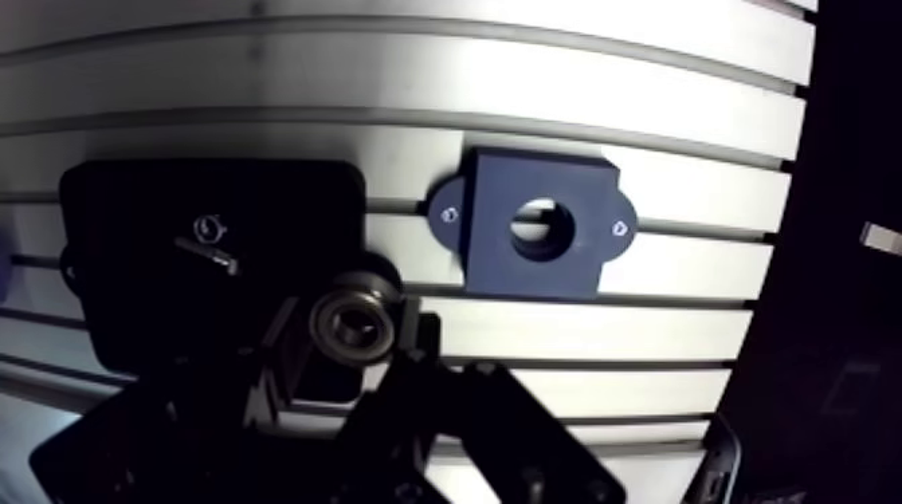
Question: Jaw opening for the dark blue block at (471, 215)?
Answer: 3.0 inches

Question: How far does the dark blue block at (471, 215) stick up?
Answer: 1.0 inches

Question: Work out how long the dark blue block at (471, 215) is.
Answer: 4.5 inches

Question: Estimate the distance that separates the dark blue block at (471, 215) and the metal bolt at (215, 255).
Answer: 5.8 inches

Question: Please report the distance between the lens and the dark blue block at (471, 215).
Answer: 10.3 inches

